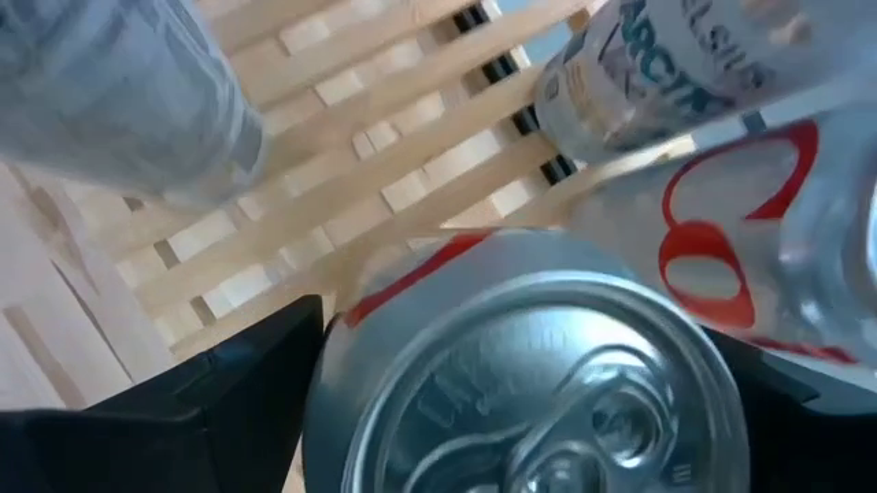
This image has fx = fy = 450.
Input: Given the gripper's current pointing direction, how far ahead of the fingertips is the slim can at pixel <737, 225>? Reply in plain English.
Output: Moving straight along its axis, the tool tip reaches the level of the slim can at pixel <737, 225> after 0.007 meters.
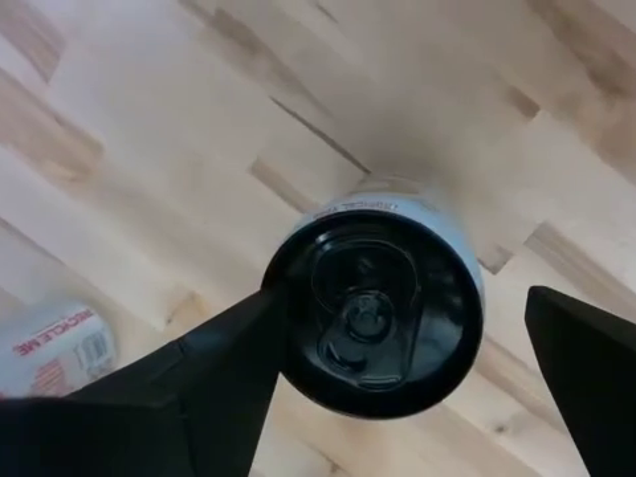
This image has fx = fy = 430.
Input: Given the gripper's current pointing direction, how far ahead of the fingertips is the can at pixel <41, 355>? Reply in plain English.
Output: Moving straight along its axis, the tool tip reaches the level of the can at pixel <41, 355> after 0.104 meters.
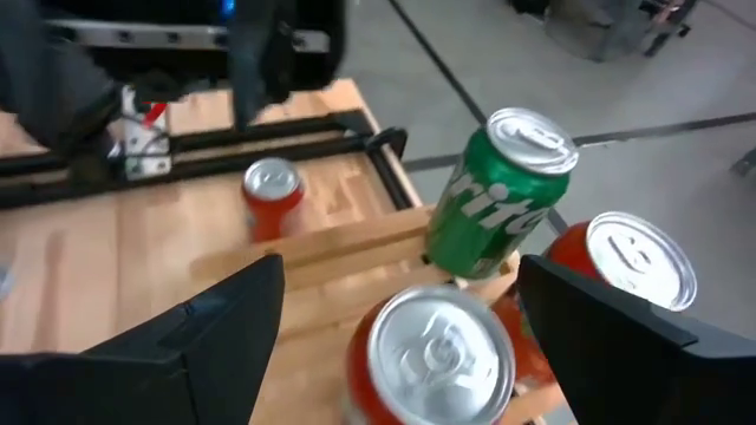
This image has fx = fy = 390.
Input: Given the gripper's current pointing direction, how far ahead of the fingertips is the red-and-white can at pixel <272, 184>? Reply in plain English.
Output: Moving straight along its axis, the tool tip reaches the level of the red-and-white can at pixel <272, 184> after 0.278 meters.
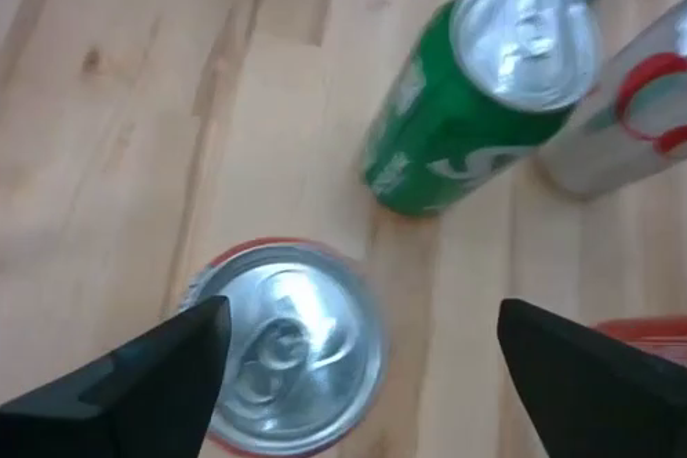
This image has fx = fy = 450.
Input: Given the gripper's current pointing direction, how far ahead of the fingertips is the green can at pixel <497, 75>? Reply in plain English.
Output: Moving straight along its axis, the tool tip reaches the level of the green can at pixel <497, 75> after 0.057 meters.
